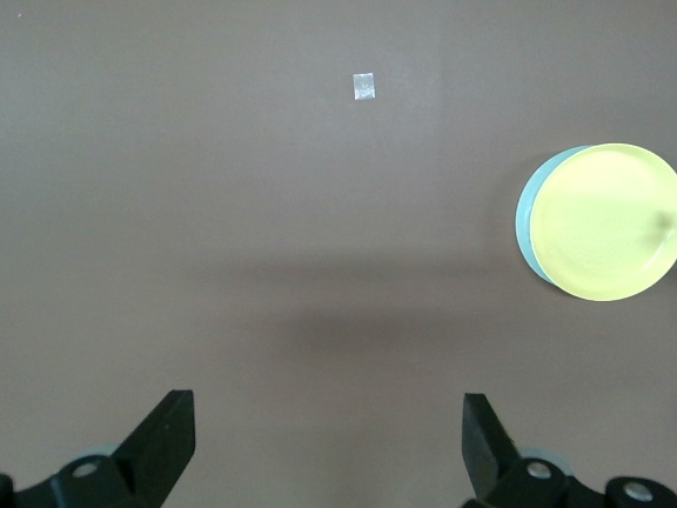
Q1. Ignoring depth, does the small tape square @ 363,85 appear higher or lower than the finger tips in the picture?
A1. higher

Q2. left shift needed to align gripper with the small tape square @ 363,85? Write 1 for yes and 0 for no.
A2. 0

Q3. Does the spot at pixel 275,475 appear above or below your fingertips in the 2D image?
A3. below

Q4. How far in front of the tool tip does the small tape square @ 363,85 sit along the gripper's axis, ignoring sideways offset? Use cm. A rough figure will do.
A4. 39

